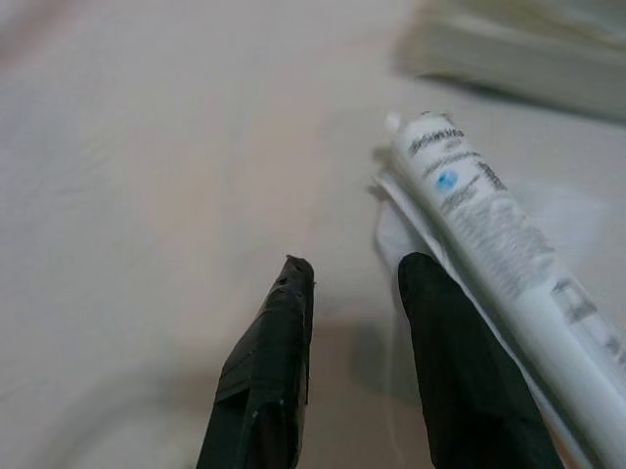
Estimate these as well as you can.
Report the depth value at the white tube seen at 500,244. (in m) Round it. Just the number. 0.09
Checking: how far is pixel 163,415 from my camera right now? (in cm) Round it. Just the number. 12
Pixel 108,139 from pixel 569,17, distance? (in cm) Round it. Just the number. 17
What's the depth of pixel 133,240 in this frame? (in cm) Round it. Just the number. 14
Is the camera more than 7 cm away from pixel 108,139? yes
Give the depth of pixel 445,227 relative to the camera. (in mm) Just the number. 102
